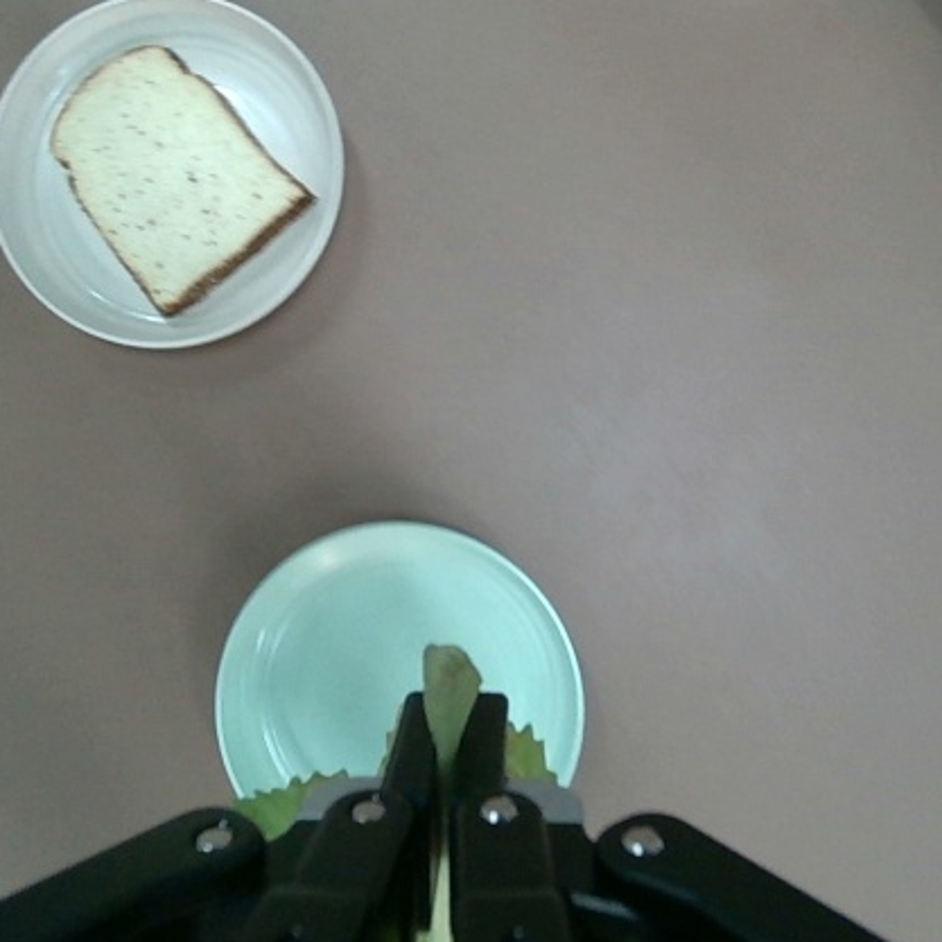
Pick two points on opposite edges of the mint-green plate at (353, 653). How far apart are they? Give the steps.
True span ≈ 19.1 cm
Opposite edges: (219, 663), (574, 648)
Span in pixels = √((574 − 219)² + (663 − 648)²) = 355 px
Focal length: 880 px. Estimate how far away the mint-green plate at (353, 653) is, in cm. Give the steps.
Distance from the camera = focal length × true span ÷ span in pixels = 880 × 19.1 ÷ 355 = 47.3 cm
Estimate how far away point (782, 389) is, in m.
0.496
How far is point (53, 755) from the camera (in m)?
0.496
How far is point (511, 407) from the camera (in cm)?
49.7
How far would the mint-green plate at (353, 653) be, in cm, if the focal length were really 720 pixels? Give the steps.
Distance from the camera = focal length × true span ÷ span in pixels = 720 × 19.1 ÷ 355 = 38.7 cm
